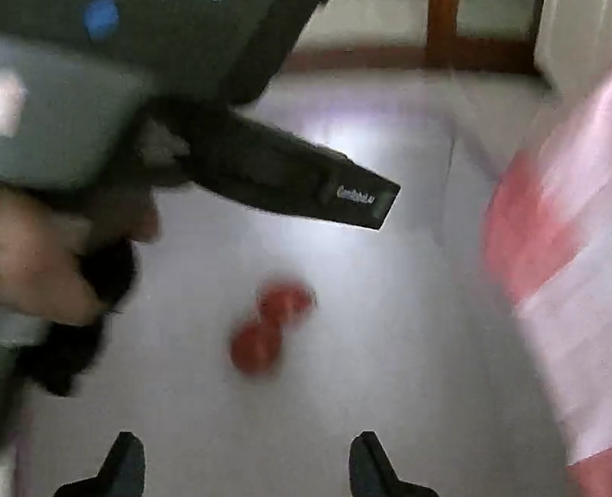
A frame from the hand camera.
point (268, 219) further from lens than point (180, 494)
Return a boolean. True
Tell me the distance from the viewpoint to point (445, 487). Measure in centimetres. Tell me briefly. About 24.1 cm from the camera.
What's the z-distance of point (267, 488) from the camera? Measure in centimetres. Tell me briefly. Looks like 24.7 cm.
depth from camera for point (358, 12)
Measure in centimetres. Tell me briefly. Close to 163.8 cm.
Is point (474, 342) more in the foreground than point (545, 434)? Return a boolean. False
